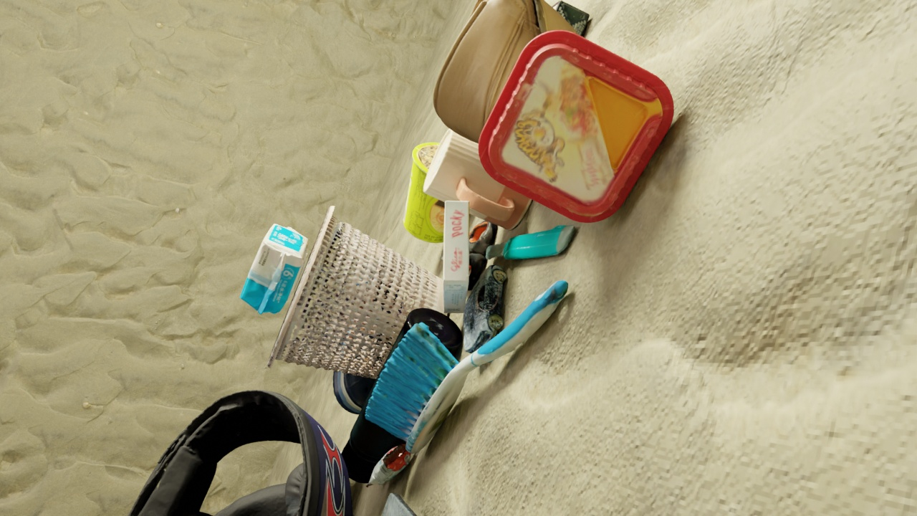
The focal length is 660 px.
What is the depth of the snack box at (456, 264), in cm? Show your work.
Edge pixels: (455, 200), (455, 313)
True span: about 12.1 cm
Span in the image = 313 - 200 = 113 px
Distance from the camera = focal length * true span / span in the image = 660 * 12.1 / 113 = 70.7 cm
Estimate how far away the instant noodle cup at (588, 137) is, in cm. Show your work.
Edge pixels: (611, 52), (534, 201)
True span: about 12.9 cm
Span in the image = sqrt((611 - 534)^2 + (201 - 52)^2) = 168 px
Distance from the camera = focal length * true span / span in the image = 660 * 12.9 / 168 = 50.7 cm
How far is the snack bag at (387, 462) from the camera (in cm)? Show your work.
Edge pixels: (367, 485), (406, 450)
True span: about 6.2 cm
Span in the image = sqrt((406 - 367)^2 + (485 - 450)^2) = 52 px
Distance from the camera = focal length * true span / span in the image = 660 * 6.2 / 52 = 78.7 cm
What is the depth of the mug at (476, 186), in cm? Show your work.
Edge pixels: (432, 160), (529, 206)
True span: about 11.7 cm
Span in the image = sqrt((529 - 432)^2 + (206 - 160)^2) = 107 px
Distance from the camera = focal length * true span / span in the image = 660 * 11.7 / 107 = 72.2 cm
